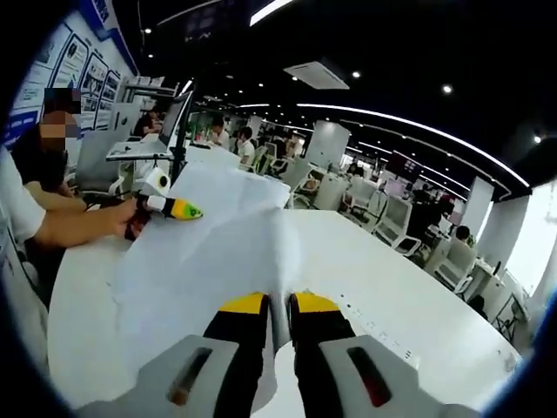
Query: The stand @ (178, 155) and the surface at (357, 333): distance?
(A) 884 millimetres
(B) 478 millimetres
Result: A
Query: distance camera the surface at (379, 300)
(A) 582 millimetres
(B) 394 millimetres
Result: B
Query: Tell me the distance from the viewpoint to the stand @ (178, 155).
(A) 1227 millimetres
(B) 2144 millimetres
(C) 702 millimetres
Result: C
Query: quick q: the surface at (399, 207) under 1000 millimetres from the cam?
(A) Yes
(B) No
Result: B
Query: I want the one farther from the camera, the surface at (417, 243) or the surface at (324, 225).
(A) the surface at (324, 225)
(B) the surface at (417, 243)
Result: B
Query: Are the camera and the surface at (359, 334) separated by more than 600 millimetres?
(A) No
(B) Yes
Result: A
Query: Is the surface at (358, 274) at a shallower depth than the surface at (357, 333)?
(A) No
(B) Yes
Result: A
